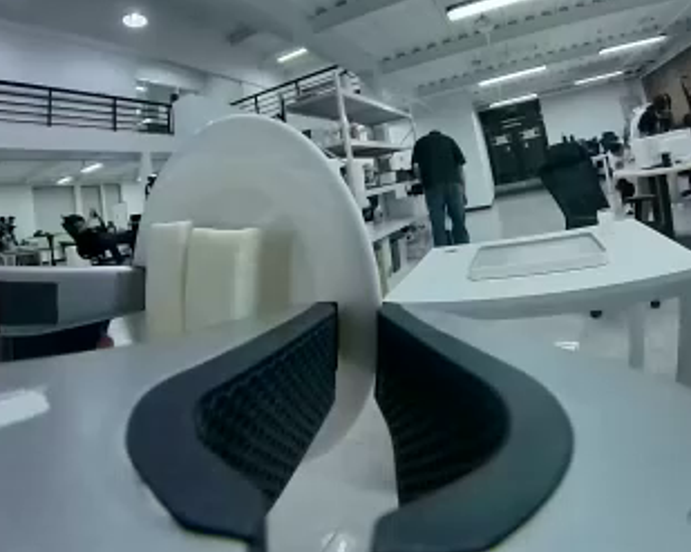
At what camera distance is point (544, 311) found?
0.695m

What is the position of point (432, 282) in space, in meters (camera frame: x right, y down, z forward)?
(0.240, 0.025, 0.946)

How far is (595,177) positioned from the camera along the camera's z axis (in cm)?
190.3

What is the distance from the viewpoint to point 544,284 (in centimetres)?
72.0

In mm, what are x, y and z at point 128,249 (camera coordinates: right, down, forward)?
(-3317, -216, 4834)

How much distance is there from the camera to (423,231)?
3.721 m

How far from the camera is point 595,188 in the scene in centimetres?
189.1

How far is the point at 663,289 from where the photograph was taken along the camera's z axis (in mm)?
559

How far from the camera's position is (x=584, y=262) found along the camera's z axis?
723 millimetres

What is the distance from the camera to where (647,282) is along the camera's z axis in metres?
0.571

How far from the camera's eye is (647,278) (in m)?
0.570

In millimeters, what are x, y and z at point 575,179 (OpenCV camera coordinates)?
(1544, -539, 1913)
